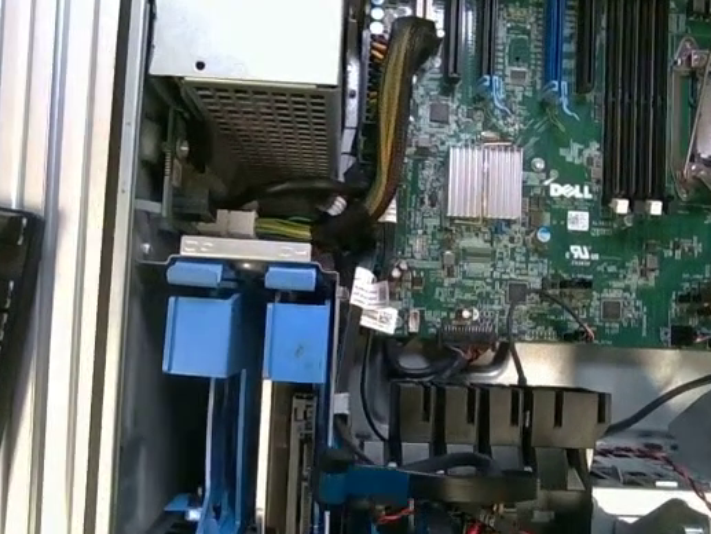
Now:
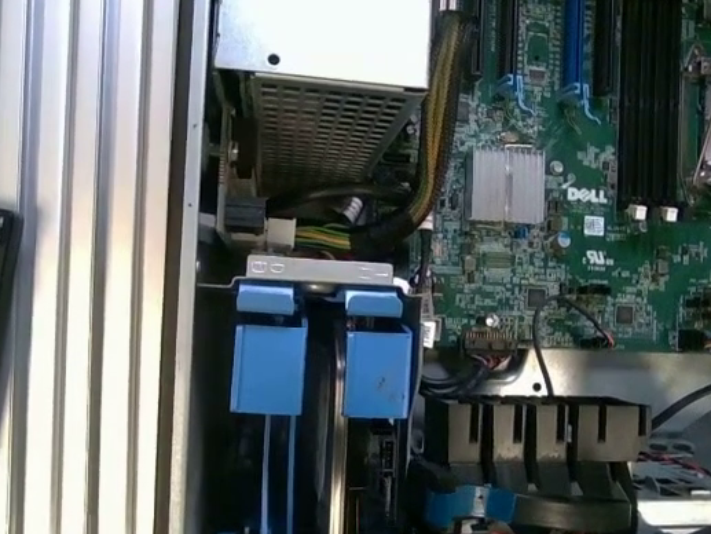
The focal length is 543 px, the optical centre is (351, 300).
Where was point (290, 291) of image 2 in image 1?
[220, 267]
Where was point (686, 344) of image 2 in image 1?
[680, 340]
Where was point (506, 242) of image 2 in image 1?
[487, 238]
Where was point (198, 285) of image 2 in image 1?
[138, 261]
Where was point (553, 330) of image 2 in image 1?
[535, 325]
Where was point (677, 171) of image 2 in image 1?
[666, 165]
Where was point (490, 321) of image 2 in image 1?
[467, 313]
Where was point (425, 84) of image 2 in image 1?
[341, 82]
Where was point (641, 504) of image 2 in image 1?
[597, 491]
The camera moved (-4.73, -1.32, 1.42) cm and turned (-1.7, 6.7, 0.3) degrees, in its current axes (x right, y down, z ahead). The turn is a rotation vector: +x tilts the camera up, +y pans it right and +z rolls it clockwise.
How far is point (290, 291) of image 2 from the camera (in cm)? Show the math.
Same point in image 1: (220, 267)
Lens distortion: small
Corrected for the turn = (220, 267) rotated by (1.7, -6.7, -0.3) degrees = (150, 250)
Parallax in x = 150 − 290 = -140 px
Pixels from centre = 150 − 351 = -201 px
Depth = (focal length × move right − pixels from centre × move ahead) / parallax = (543 × (-4.73) − (-201) × 1.42) / (-140) = (-2568.39 − (-285.42)) / (-140) = -2282.97 / (-140) = 16.3 cm
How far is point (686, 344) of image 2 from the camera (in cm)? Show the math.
Same point in image 1: (680, 340)
Lens distortion: small
Corrected for the turn = (680, 340) rotated by (1.7, -6.7, -0.3) degrees = (598, 320)
Parallax in x = 598 − 686 = -88 px
Pixels from centre = 598 − 351 = 247 px
Depth = (focal length × move right − pixels from centre × move ahead) / parallax = (543 × (-4.73) − 247 × 1.42) / (-88) = (-2568.39 − 350.74) / (-88) = -2919.13 / (-88) = 33.2 cm
